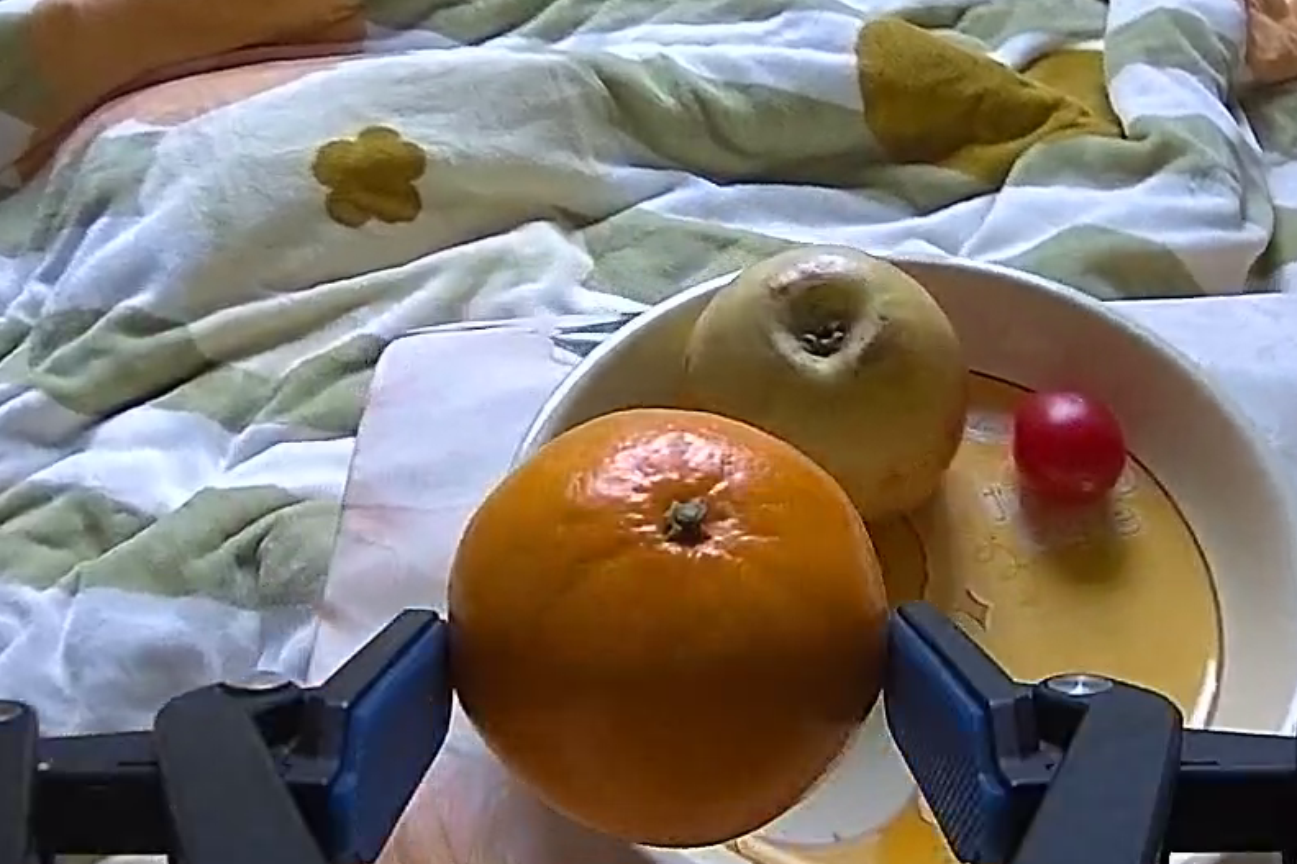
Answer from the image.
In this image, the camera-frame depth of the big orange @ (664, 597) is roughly 13 cm.
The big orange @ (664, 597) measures 5 cm across.
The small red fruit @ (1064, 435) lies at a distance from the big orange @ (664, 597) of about 20 cm.
